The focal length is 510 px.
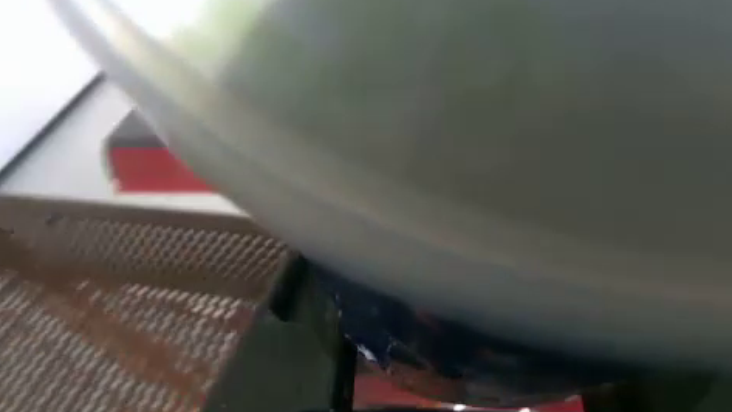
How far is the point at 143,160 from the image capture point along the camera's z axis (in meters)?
0.444

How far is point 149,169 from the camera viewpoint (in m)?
0.449

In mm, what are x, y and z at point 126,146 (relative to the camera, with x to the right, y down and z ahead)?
(-194, -49, 441)

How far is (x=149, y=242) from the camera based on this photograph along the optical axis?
0.472 metres

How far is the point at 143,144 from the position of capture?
0.438 metres

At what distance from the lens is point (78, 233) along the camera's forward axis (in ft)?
1.603

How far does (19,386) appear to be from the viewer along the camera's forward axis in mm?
455

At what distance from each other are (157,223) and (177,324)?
8.9 centimetres

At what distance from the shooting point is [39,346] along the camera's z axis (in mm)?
475

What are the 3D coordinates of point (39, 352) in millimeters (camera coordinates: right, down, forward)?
(-278, 125, 472)

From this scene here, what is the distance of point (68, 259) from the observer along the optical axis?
0.511 m

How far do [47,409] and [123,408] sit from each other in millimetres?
65

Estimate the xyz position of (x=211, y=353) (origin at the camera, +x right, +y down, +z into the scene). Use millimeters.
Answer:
(-125, 121, 437)

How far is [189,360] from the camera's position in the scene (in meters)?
0.439

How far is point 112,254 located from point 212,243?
0.104 metres
